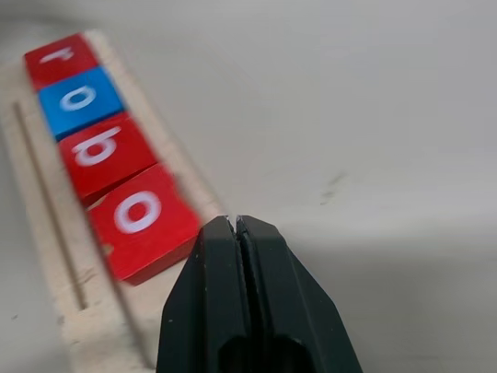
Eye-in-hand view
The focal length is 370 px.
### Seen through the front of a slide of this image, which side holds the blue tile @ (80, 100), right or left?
Left.

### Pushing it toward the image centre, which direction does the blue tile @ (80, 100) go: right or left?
Right.

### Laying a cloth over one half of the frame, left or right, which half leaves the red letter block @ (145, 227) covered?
Left.

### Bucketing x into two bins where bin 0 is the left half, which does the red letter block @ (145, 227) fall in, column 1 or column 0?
Column 0.

